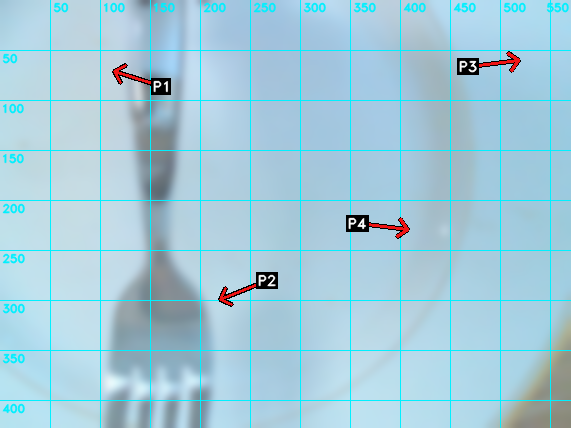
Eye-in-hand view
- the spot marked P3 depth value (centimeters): 17.3
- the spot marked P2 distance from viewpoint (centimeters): 18.2
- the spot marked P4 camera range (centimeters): 18.7
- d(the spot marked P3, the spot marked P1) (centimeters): 12.8
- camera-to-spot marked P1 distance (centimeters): 17.2
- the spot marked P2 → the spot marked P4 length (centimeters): 6.8
